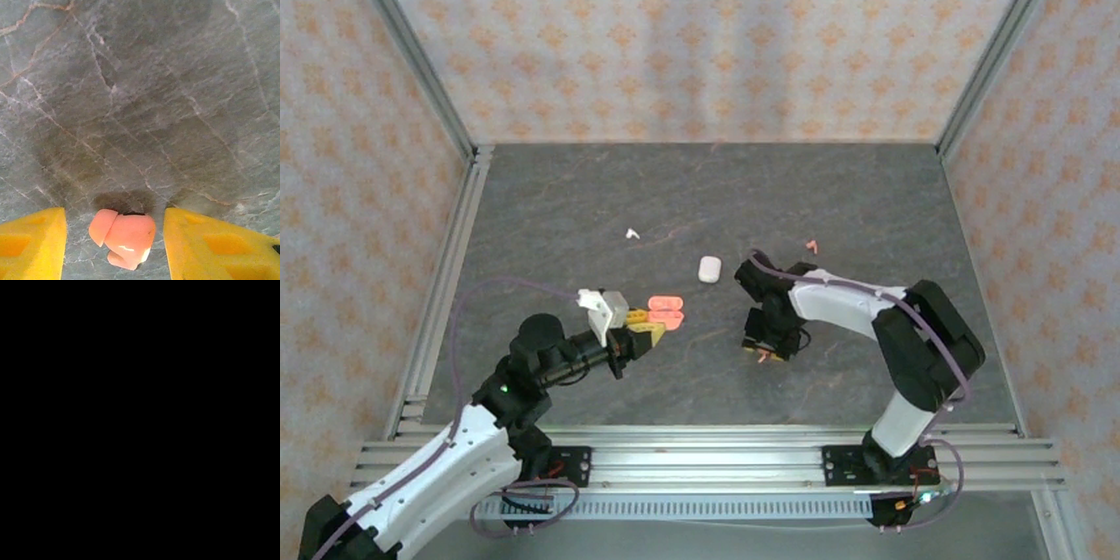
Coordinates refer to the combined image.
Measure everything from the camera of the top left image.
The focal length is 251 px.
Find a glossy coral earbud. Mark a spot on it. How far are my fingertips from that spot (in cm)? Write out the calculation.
Where the fingertips would meet: at (115, 218), depth: about 9.3 cm
Glossy coral earbud: at (124, 238), depth: about 8.6 cm
Forward = object depth - fingertip depth = 8.6 - 9.3 = -0.7 cm
Right of the fingertips: about 0.3 cm
Down from the fingertips: about 0.4 cm
Distance = sqrt(forward^2 + right^2 + down^2) = sqrt((-0.7)^2 + 0.3^2 + 0.4^2) = 0.9 cm
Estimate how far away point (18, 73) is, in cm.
7.0
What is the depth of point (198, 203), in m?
0.085
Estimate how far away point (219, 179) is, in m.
0.080
